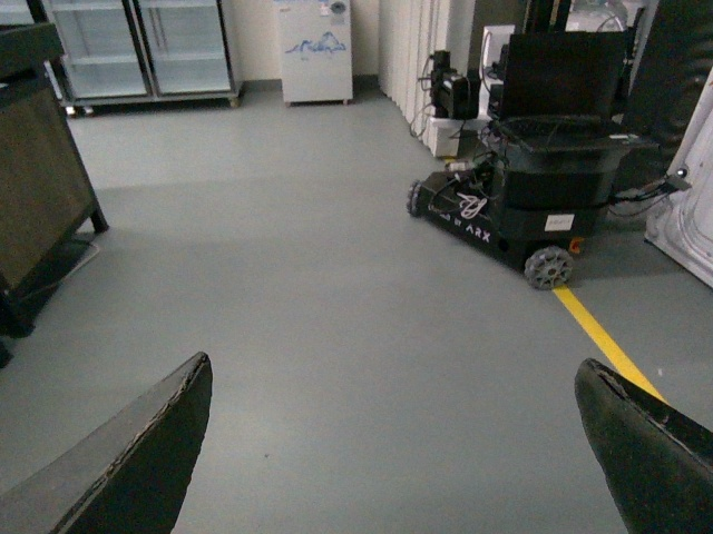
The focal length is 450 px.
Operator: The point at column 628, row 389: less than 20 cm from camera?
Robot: yep
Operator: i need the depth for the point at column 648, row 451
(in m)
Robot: roughly 0.078 m
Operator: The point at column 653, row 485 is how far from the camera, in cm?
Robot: roughly 7.7 cm
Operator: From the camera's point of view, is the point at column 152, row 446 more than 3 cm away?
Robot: yep
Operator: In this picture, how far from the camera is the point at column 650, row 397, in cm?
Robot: roughly 8.3 cm
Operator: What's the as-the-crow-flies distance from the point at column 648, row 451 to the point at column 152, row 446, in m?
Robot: roughly 0.087 m
